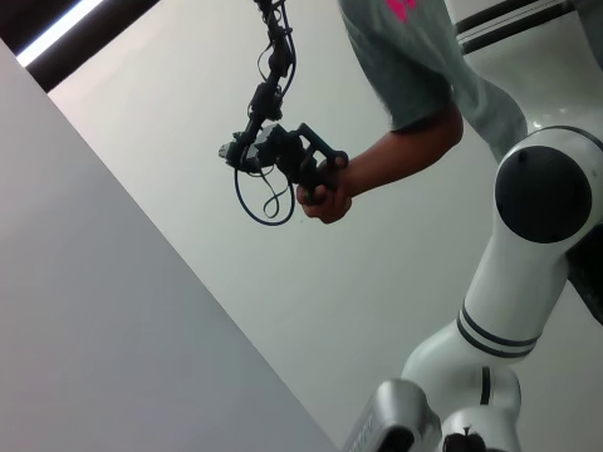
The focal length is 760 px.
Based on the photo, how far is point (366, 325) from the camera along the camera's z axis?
2.497 metres

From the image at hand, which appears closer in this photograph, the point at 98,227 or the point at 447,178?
the point at 98,227

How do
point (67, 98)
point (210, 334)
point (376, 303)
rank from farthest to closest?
point (67, 98), point (376, 303), point (210, 334)

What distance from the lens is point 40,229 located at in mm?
848

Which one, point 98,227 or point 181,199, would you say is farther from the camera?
point 181,199

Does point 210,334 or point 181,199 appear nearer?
point 210,334

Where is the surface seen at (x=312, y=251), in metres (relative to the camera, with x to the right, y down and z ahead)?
(0.036, 0.088, 2.602)

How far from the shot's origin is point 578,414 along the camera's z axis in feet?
8.354

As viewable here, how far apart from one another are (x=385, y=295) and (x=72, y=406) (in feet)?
5.946

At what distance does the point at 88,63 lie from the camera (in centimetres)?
304.8

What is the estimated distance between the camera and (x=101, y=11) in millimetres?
4079

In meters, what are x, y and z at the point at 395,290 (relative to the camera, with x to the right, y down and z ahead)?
(0.310, 0.215, 2.529)

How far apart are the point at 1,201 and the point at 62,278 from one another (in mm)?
116

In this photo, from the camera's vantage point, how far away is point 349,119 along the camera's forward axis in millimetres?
2804

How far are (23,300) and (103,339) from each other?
9.9 centimetres

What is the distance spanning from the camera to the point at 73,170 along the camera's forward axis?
2.855 feet

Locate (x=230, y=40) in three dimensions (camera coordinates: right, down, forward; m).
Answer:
(-0.275, -0.719, 2.997)

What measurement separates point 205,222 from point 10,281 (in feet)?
6.106

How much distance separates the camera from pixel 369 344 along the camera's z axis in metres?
2.475

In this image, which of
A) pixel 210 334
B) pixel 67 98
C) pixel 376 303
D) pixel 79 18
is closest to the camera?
pixel 210 334

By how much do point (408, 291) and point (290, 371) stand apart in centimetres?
46.8

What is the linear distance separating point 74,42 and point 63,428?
11.727ft

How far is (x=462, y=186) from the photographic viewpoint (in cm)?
263.6
